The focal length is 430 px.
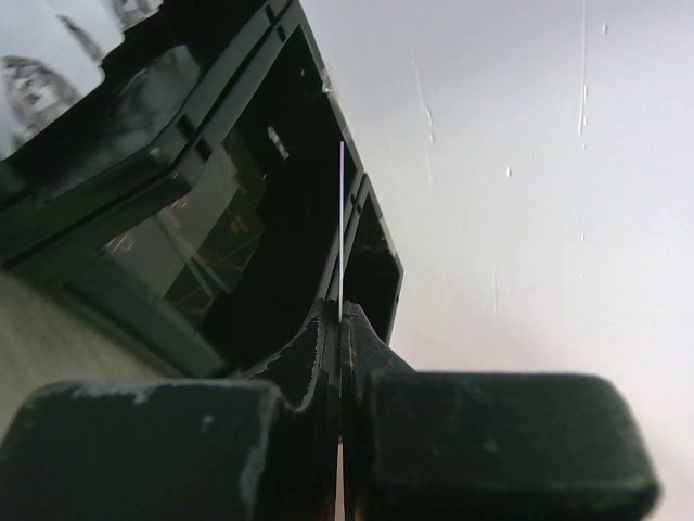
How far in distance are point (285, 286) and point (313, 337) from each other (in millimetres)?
138

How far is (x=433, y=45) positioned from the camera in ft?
1.190

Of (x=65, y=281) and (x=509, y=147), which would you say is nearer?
(x=65, y=281)

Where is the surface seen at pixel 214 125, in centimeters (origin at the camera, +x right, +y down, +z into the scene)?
(-5.1, -5.3, 16.3)

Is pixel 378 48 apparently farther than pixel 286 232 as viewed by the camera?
Yes

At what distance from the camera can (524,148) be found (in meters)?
0.372

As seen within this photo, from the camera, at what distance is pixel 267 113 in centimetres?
26.8

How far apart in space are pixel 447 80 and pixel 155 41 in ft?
0.821

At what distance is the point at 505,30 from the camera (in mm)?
341

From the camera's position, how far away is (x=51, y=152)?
0.489 ft

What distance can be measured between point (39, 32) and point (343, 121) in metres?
0.167

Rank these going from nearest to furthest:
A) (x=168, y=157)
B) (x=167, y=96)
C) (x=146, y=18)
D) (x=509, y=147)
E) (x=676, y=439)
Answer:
1. (x=168, y=157)
2. (x=167, y=96)
3. (x=146, y=18)
4. (x=509, y=147)
5. (x=676, y=439)

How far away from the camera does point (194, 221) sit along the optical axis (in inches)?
9.10

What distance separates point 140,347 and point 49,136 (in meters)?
0.092

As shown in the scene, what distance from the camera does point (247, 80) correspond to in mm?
183

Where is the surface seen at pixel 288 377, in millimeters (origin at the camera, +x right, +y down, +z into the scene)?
(-12, 23, 86)

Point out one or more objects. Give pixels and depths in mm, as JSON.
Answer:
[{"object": "thin card", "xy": [342, 228], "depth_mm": 270}]

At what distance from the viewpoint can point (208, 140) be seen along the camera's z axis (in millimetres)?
160
